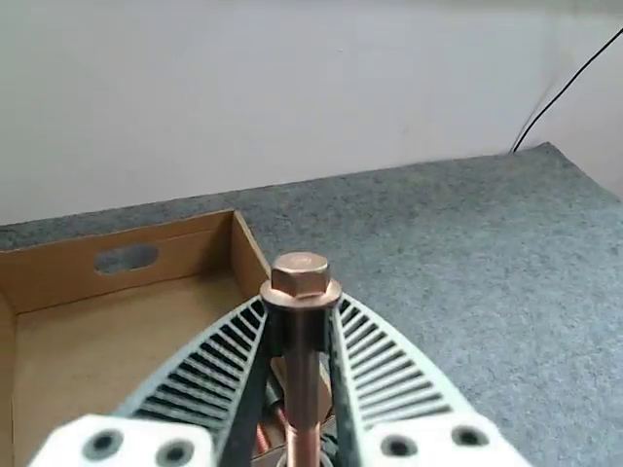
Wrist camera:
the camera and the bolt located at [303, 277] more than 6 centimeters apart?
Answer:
Yes
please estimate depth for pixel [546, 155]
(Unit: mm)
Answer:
646 millimeters
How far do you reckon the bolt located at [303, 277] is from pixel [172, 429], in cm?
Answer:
4.8 centimeters
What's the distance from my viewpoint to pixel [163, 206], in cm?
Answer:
44.8 centimeters
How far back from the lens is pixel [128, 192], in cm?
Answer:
44.6 centimeters
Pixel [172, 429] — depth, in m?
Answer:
0.072 meters
